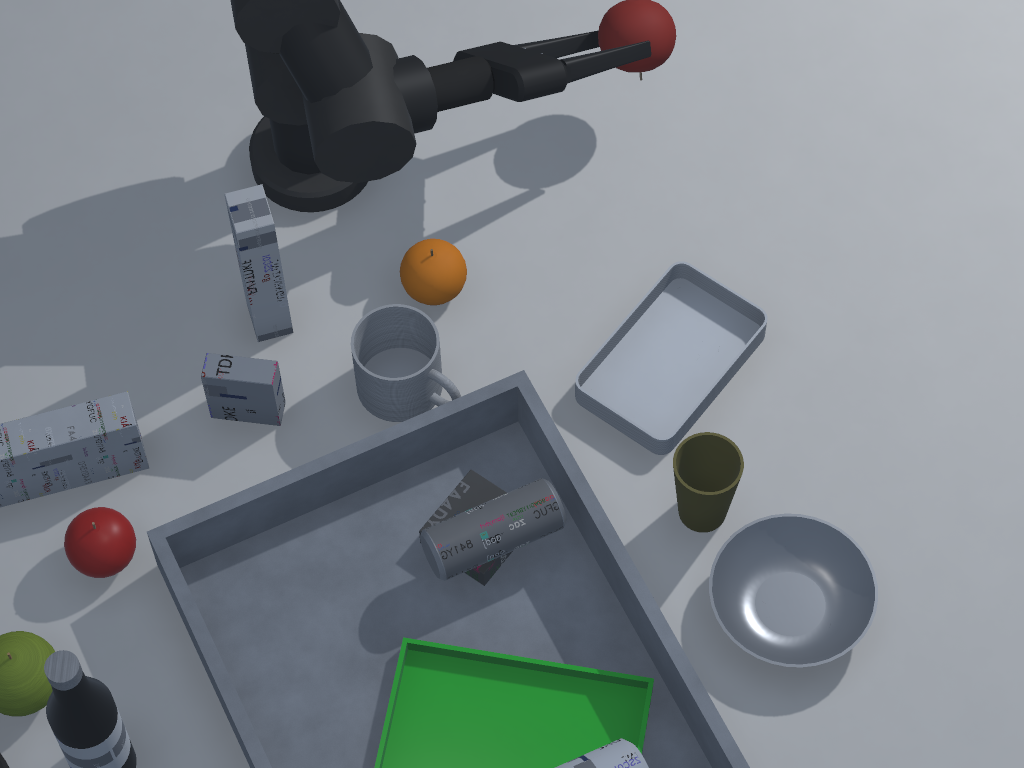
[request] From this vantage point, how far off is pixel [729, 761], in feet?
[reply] 7 ft
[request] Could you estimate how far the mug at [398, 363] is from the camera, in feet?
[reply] 8 ft
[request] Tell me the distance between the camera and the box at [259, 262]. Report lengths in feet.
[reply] 8 ft
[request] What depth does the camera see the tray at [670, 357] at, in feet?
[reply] 8 ft
